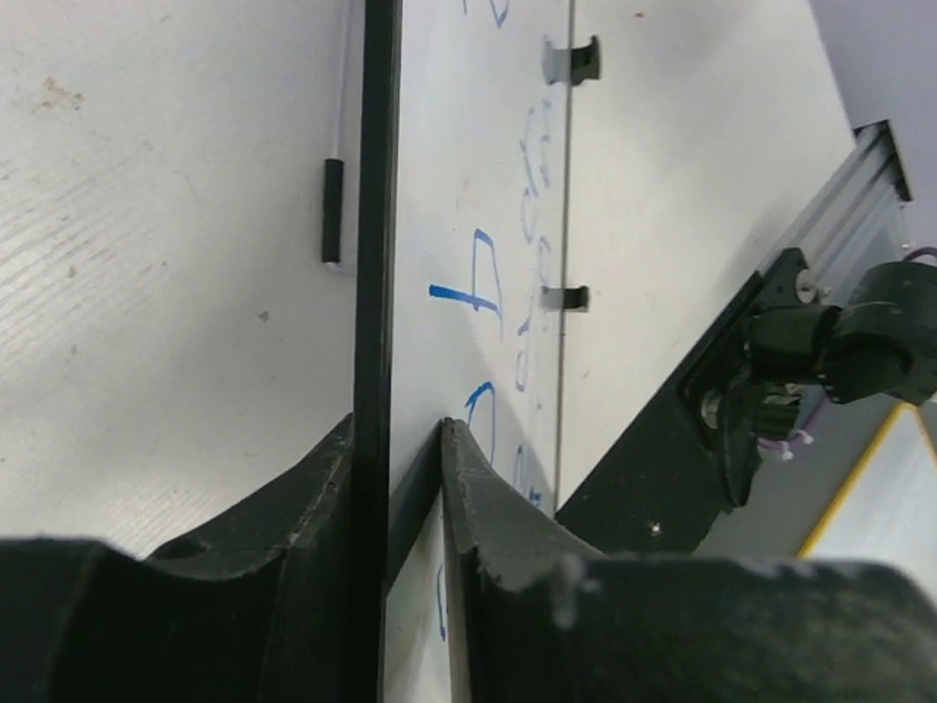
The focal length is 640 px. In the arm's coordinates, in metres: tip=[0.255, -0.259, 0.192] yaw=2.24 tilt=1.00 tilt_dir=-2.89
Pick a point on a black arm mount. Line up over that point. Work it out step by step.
Black arm mount: at (863, 337)
Where the gripper would land: (403, 431)
Error right in the picture ≈ 0.392 m
Error up in the picture ≈ 0.031 m
Picture right, in the arm's axes = (cos(yaw), sin(yaw)) = (cos(2.24), sin(2.24)) = (-0.620, 0.784)
Picture up, in the arm's axes = (-sin(yaw), cos(yaw)) = (-0.784, -0.620)
Move = error right * picture right + error up * picture up = 0.392 * (-0.620, 0.784) + 0.031 * (-0.784, -0.620) = (-0.267, 0.288) m
New position = tip + move = (0.255, -0.259) + (-0.267, 0.288) = (-0.012, 0.029) m
Length of the move = sqrt((-0.267)^2 + 0.288^2) = 0.393 m
Lined up before the move (within 0.02 m)? 0.393 >= 0.02, so no
